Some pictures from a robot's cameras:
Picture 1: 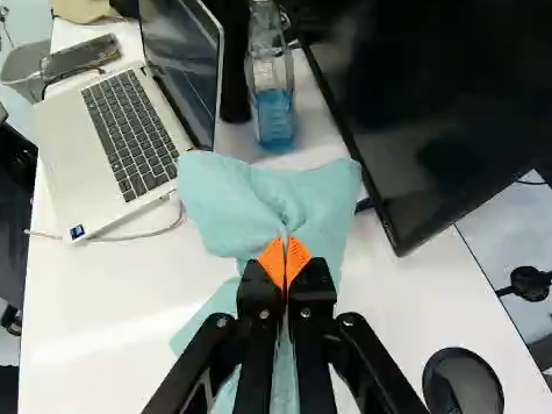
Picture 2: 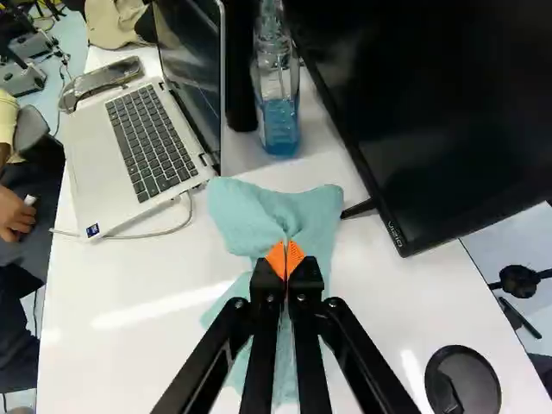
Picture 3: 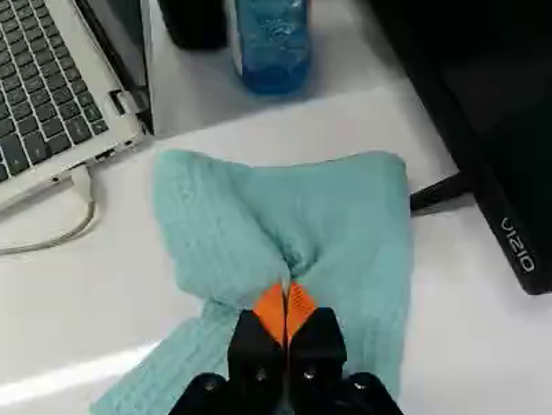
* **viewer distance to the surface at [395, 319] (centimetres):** 19.9
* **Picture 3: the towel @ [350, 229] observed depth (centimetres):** 21.5
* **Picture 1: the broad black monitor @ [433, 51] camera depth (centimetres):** 18.4
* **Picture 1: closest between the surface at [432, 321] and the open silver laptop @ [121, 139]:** surface at [432, 321]
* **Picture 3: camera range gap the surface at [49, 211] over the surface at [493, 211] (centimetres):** 7.3
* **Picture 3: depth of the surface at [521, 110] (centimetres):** 16.5
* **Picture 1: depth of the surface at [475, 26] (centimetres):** 14.9
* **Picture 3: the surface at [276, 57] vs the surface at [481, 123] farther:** surface at [276, 57]
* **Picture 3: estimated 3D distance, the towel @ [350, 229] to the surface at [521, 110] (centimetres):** 10.8
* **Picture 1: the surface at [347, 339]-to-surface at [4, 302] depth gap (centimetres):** 104.1
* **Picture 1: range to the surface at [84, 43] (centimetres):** 58.6
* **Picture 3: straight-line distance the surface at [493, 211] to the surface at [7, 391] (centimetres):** 32.7
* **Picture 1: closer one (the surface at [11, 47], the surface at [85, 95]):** surface at [85, 95]
